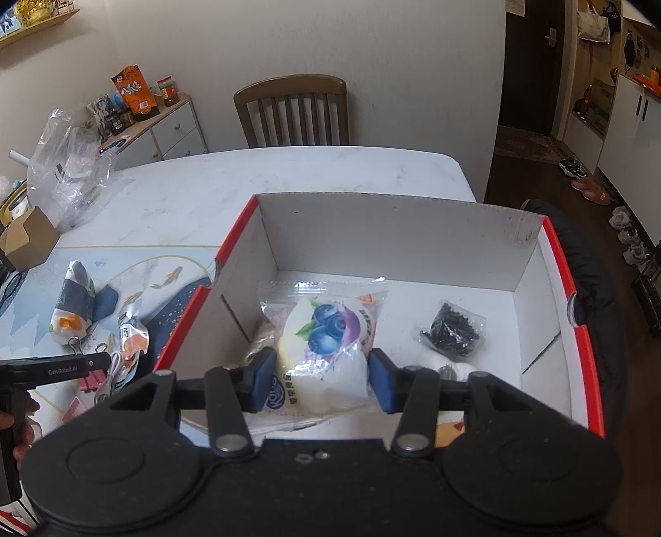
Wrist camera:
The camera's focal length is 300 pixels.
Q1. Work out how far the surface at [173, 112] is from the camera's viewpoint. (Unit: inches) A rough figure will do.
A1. 40

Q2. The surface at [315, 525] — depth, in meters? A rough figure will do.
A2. 0.04

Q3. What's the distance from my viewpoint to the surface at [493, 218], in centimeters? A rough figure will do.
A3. 24

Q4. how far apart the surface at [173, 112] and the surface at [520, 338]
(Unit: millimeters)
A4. 1355

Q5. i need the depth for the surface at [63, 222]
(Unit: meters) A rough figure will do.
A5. 0.54

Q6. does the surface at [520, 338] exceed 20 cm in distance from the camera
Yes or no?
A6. Yes.

